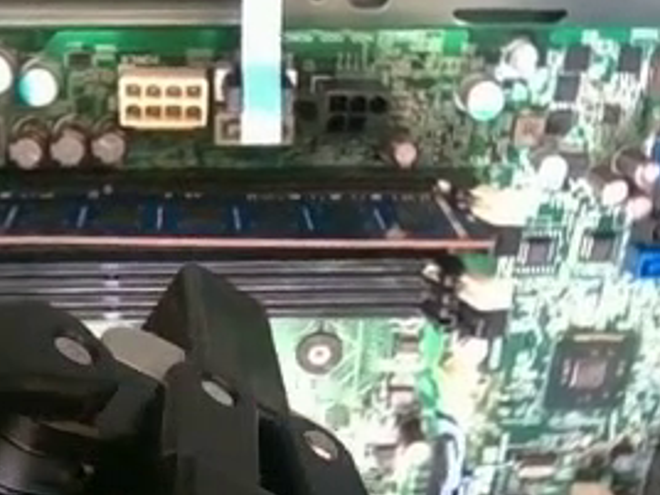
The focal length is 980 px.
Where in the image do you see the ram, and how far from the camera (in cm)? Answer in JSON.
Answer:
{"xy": [153, 210], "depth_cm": 20.5}

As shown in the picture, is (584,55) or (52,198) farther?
(584,55)

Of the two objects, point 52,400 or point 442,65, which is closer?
point 52,400

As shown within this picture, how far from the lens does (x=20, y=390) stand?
101 millimetres

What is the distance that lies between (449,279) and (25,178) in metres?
0.099

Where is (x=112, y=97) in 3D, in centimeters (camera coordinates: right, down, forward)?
(-4.8, -3.3, 21.2)

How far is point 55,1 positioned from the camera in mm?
214

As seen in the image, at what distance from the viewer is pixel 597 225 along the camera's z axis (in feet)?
0.820

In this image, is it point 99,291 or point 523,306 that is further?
point 523,306

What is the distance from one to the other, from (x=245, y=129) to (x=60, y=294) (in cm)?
6.1

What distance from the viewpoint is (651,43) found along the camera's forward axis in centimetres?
23.5

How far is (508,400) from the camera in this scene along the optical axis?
10.48 inches

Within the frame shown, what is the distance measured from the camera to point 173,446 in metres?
0.104

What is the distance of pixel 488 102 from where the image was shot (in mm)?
223

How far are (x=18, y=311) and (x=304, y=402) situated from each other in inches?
5.94

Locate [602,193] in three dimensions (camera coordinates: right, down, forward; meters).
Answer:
(0.061, -0.012, 0.237)

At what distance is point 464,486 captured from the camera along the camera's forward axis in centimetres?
26.6

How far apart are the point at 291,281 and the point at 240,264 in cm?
1.7
